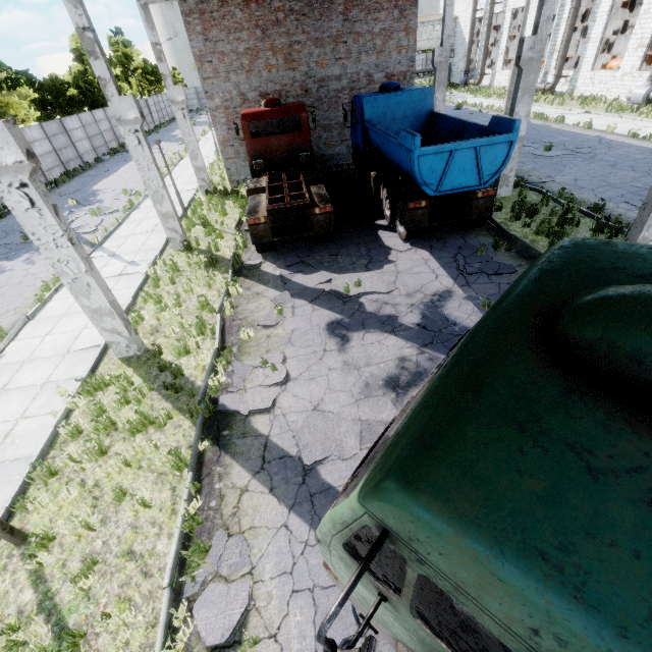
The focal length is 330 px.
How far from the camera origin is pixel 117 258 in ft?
41.5

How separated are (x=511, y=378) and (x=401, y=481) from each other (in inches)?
31.0

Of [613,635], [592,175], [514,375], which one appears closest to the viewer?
[613,635]

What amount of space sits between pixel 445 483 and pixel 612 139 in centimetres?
2450

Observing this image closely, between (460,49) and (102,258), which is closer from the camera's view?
(102,258)

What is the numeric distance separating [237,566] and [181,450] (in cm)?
223

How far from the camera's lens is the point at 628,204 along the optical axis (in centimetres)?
1128

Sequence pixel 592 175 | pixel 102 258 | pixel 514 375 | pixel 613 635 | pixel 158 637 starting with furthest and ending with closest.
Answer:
pixel 592 175 > pixel 102 258 > pixel 158 637 > pixel 514 375 > pixel 613 635

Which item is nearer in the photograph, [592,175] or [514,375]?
[514,375]

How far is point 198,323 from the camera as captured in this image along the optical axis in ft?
26.4

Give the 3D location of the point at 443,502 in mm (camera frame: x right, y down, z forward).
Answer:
(444, 667, 1230)

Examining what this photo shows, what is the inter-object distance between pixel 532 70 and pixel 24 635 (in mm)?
17057

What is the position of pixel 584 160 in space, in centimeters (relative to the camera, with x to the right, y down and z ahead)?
(1216, -780, 1535)

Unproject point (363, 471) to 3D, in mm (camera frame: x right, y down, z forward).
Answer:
(293, 1142, 2564)

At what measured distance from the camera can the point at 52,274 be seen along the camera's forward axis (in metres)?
11.4

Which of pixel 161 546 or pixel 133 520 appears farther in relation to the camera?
pixel 133 520

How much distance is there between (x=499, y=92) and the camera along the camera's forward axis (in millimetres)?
32656

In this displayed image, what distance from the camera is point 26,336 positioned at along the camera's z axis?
913cm

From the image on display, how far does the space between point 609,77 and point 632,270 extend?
1450 inches

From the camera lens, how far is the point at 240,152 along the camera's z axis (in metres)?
17.7

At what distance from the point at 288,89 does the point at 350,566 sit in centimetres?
1956

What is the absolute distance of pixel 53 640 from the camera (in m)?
3.95

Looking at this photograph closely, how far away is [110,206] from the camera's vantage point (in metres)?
18.5
